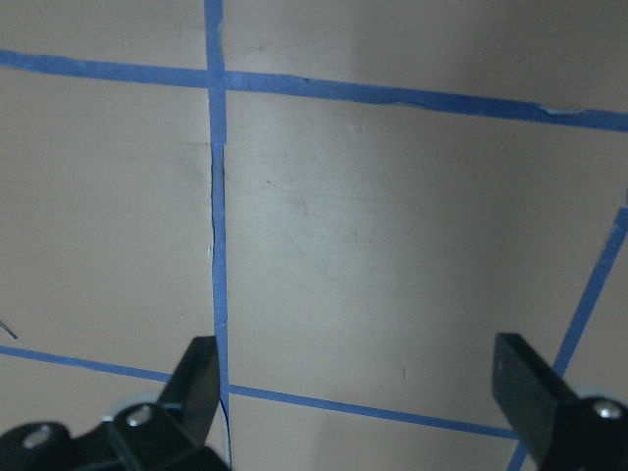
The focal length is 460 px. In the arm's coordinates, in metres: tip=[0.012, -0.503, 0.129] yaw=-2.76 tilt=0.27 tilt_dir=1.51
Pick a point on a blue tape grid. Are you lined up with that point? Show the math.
Blue tape grid: pixel (601, 274)
Going straight down, the gripper lands at: (370, 203)
Offset right in the picture ≈ 0.141 m
Offset up in the picture ≈ -0.041 m
Picture right, in the arm's axes = (cos(yaw), sin(yaw)) = (cos(-2.76), sin(-2.76)) = (-0.928, -0.372)
Picture up, in the arm's axes = (-sin(yaw), cos(yaw)) = (0.372, -0.928)
Move = offset right * picture right + offset up * picture up = 0.141 * (-0.928, -0.372) + (-0.041) * (0.372, -0.928) = (-0.146, -0.014) m
New position = tip + move = (0.012, -0.503) + (-0.146, -0.014) = (-0.134, -0.517) m
Length of the move = sqrt((-0.146)^2 + (-0.014)^2) = 0.147 m
Lined up (within 0.02 m)? 0.147 >= 0.02, so no
